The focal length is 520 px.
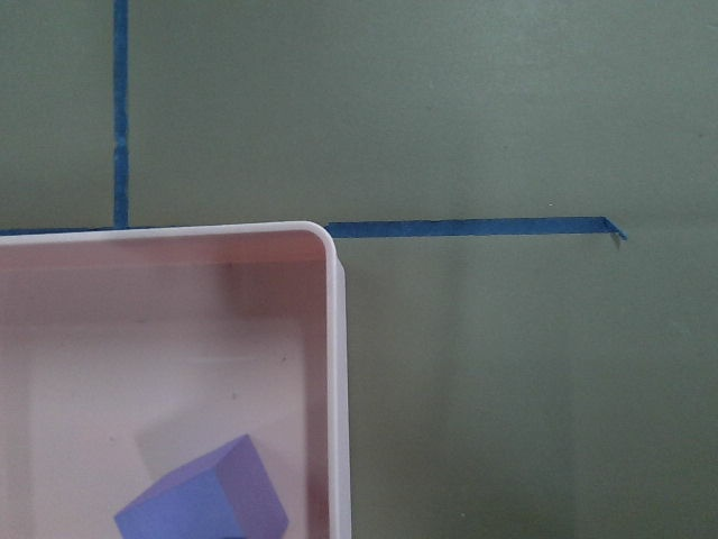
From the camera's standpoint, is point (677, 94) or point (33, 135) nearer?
point (677, 94)

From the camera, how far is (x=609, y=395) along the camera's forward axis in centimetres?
31.4

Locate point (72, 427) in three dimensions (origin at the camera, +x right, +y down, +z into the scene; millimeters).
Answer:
(-190, 105, 342)

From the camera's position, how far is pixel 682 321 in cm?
31.2

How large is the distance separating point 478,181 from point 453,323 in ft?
0.298

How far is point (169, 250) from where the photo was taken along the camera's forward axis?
0.925 ft

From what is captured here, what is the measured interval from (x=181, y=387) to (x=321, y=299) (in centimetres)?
10.8

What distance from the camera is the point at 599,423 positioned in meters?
0.314

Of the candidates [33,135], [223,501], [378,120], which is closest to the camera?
[223,501]

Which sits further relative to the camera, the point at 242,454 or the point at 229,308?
the point at 229,308

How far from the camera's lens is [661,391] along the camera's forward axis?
31.2 centimetres

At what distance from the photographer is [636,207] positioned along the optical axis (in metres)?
0.316

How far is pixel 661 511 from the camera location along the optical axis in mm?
309

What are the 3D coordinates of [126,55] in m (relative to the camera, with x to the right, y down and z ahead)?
(-0.159, -0.144, 0.352)

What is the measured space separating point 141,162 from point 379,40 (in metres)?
0.176

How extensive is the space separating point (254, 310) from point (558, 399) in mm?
197

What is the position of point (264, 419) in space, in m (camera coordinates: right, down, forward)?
(-0.061, 0.096, 0.330)

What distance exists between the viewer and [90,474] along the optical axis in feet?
1.115

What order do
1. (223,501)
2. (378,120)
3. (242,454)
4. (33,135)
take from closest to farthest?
(223,501) < (242,454) < (378,120) < (33,135)

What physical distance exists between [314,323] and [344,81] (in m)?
0.158

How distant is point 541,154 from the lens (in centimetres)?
32.3

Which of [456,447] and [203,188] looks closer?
[456,447]

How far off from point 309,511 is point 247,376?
0.304 feet
